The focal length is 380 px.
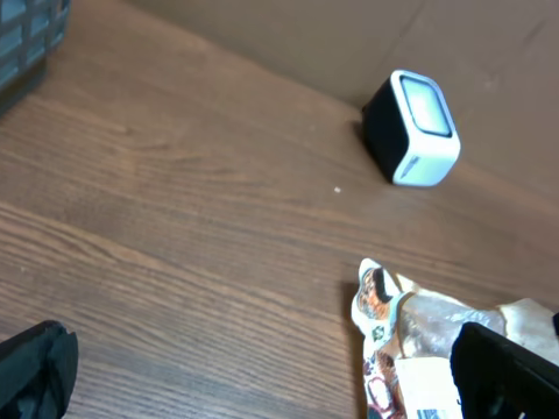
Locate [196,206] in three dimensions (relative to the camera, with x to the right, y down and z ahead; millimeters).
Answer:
(-68, -2, 302)

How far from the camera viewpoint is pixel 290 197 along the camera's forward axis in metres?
0.365

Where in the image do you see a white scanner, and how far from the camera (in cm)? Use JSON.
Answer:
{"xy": [412, 129], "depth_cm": 43.5}

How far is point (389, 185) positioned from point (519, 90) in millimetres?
257

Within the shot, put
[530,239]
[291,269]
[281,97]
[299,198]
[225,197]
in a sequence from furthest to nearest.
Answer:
[530,239] → [281,97] → [299,198] → [225,197] → [291,269]

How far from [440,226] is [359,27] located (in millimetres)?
277

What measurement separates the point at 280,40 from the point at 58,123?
33.2cm

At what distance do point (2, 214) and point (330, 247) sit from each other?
9.84 inches

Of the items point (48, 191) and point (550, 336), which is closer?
point (48, 191)

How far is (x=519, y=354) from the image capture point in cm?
7.8

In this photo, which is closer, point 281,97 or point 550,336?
point 550,336

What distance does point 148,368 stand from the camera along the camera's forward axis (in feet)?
0.675

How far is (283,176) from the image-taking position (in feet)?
1.260

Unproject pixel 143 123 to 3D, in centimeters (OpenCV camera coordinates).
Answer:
(-12.6, -7.9, 34.2)

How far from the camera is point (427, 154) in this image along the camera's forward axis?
447 millimetres

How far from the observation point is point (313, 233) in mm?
346

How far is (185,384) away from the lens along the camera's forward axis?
0.210 meters

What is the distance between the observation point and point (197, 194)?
312 millimetres
